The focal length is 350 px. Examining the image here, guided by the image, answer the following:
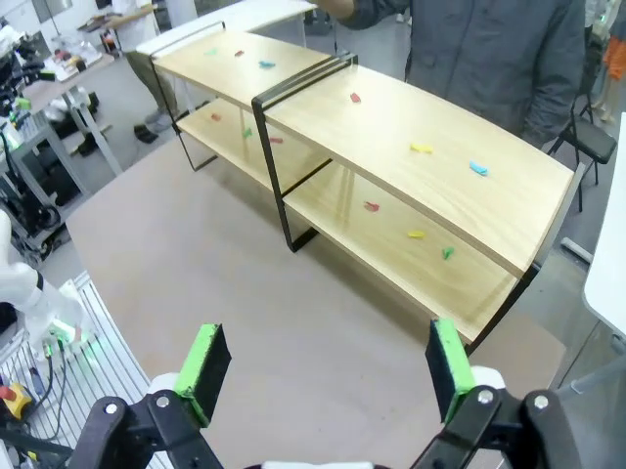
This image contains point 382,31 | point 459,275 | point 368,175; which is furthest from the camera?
point 382,31

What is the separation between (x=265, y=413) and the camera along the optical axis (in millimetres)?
553

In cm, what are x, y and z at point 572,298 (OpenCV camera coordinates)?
(120.8, 26.9, 132.1)

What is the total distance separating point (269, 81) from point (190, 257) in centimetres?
42.9

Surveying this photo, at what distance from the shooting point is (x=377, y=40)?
291.3cm

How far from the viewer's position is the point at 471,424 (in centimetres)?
7.3

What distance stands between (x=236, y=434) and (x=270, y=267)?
0.343 metres

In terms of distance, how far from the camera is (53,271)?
72.78 inches

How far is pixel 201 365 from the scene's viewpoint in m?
0.111

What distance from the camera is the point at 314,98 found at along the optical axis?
486mm

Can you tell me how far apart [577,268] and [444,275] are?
143.8cm

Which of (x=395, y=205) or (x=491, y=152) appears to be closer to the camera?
(x=491, y=152)

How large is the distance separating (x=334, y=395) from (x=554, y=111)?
2.422ft

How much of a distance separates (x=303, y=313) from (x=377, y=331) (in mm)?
143

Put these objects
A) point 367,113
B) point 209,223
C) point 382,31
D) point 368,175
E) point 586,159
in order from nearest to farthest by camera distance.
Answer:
point 368,175 → point 367,113 → point 209,223 → point 586,159 → point 382,31

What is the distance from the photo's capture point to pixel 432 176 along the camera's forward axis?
380 mm

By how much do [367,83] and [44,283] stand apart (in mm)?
880

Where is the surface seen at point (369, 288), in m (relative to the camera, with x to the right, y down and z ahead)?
(0.109, 0.094, 0.681)

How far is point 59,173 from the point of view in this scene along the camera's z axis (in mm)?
2066

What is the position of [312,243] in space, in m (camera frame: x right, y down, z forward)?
(-0.003, 0.006, 0.758)

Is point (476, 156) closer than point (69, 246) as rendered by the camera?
Yes

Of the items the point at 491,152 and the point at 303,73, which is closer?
the point at 491,152

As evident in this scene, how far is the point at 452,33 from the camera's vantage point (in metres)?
0.647
